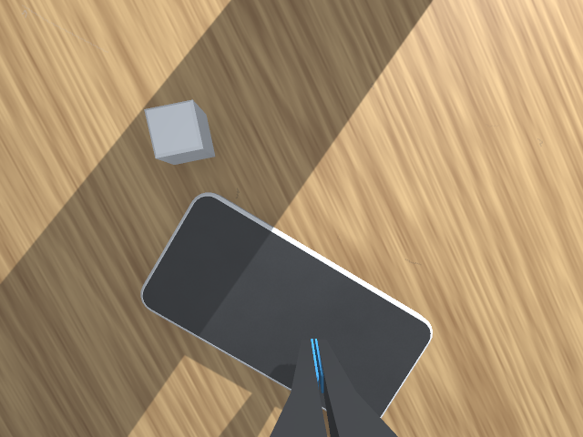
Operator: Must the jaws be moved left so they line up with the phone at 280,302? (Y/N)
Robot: Y
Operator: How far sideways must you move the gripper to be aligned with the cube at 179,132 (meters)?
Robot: Close to 0.063 meters to the left.
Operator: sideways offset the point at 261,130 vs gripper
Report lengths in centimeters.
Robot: Best guess: 2.8 centimeters to the left.
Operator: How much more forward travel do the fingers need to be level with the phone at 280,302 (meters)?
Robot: Estimated 0.010 meters.
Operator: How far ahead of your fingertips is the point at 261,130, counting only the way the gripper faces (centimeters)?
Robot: Something like 1.6 centimeters.
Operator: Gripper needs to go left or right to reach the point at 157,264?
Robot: Left, I think.
